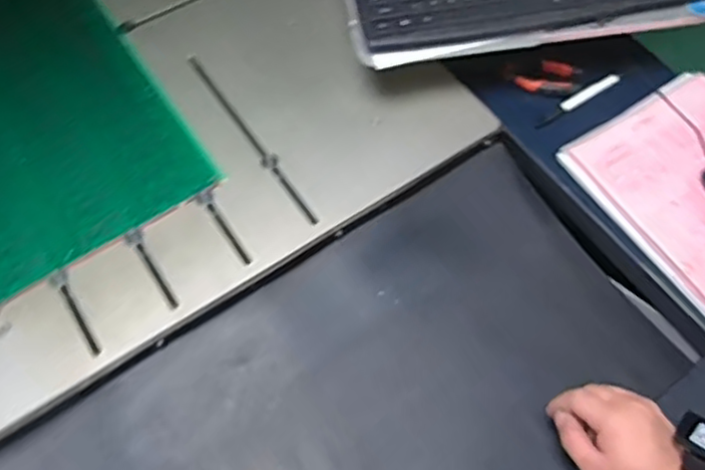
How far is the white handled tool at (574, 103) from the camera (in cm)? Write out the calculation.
Edge pixels: (537, 125), (619, 75)
Physical span across the line of sight ≈ 11.3 cm
Apparent span = √((619 - 537)² + (125 - 75)²) = 96 px
Focal length ≈ 690 px
Distance from the camera = focal length · physical span / apparent span = 690 · 11.3 / 96 = 81.2 cm
